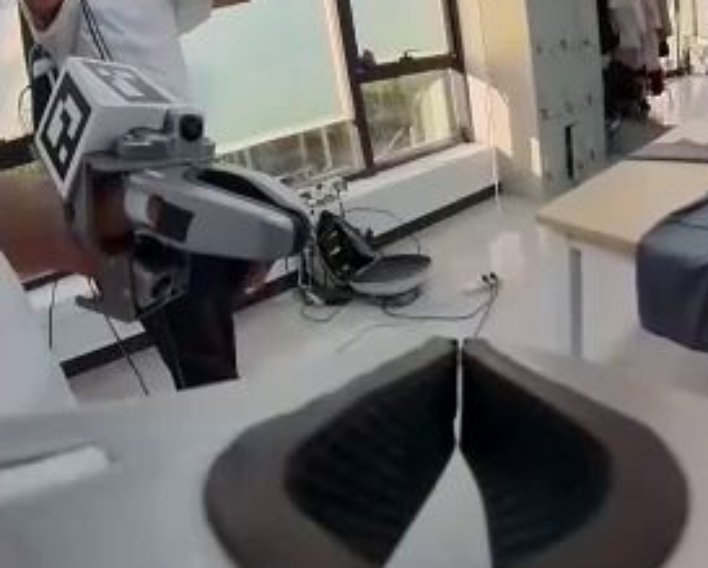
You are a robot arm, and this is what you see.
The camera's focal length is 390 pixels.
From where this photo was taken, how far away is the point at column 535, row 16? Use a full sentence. The range from the camera to the point at column 535, row 16 is 1.8 meters.
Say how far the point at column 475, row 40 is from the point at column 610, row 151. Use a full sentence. The estimated distance from the point at column 610, row 151 to the point at column 475, row 40 is 1.7 meters.
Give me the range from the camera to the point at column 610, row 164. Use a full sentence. From where the picture was taken, the point at column 610, row 164 is about 2.7 meters away.
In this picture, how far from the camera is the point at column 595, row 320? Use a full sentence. Measured from the camera, the point at column 595, row 320 is 1.5 meters away.
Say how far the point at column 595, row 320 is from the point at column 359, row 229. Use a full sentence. distance from the point at column 595, row 320 to the point at column 359, row 229 is roughly 1.4 meters
